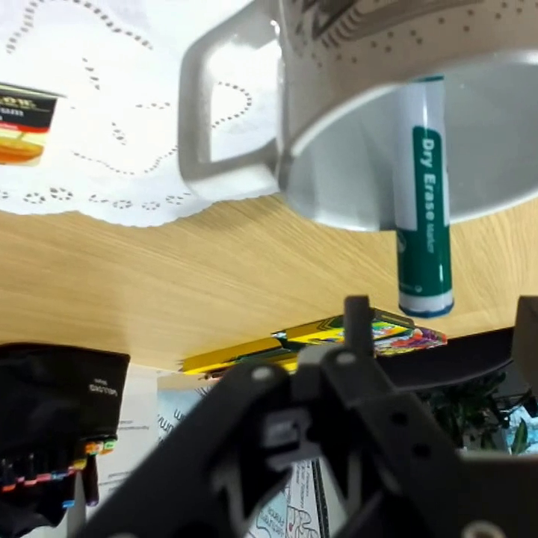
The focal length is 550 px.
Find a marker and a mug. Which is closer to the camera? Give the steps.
Marker: pixel (426, 300), depth: about 18.1 cm
Mug: pixel (536, 87), depth: about 15.7 cm
Compare the depths: 15.7 < 18.1
Closer: mug
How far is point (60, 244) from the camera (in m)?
0.377
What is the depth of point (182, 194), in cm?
33.0
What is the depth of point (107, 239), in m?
0.381
